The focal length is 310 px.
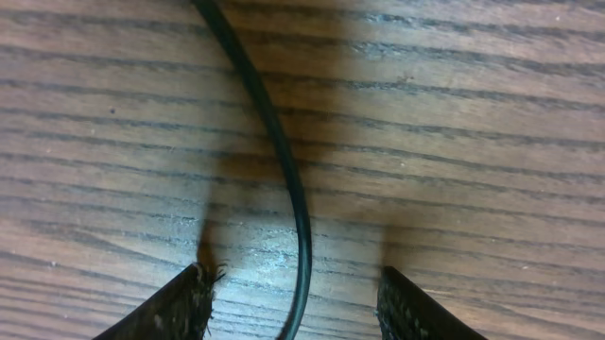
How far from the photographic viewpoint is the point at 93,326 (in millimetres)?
108

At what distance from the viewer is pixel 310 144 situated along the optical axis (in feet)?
0.277

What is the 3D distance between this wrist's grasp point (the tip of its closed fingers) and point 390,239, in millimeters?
31

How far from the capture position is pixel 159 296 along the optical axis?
7.2cm

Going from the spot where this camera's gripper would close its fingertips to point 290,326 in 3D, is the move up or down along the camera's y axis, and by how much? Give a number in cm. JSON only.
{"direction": "down", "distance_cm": 2.1}

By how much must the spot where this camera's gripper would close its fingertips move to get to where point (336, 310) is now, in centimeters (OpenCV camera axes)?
(1.3, 1.5, 1.2)

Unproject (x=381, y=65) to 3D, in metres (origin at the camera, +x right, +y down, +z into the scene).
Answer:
(0.021, -0.026, 0.077)

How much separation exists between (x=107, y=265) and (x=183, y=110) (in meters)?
0.059

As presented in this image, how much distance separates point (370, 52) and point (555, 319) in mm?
117

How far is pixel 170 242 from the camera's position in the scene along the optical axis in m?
0.095

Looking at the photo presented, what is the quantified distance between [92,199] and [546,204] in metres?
0.137

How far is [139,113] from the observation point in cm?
8.1

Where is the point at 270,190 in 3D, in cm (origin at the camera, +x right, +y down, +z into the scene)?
(-0.8, 0.6, 8.9)

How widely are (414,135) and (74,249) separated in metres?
0.109

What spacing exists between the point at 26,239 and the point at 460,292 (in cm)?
14.2

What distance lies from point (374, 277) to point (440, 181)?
0.038 metres

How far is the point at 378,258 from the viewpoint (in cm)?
9.9

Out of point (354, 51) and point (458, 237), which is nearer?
point (354, 51)

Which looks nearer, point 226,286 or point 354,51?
point 354,51

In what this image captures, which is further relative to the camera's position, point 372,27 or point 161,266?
point 161,266

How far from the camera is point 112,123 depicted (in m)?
0.082

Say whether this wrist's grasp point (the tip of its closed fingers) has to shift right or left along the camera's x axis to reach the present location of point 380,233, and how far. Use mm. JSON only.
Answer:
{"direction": "right", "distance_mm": 25}

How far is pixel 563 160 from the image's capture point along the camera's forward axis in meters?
0.087

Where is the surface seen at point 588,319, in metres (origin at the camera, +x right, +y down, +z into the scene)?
(0.104, 0.054, 0.109)

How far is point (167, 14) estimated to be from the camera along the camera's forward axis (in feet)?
0.238
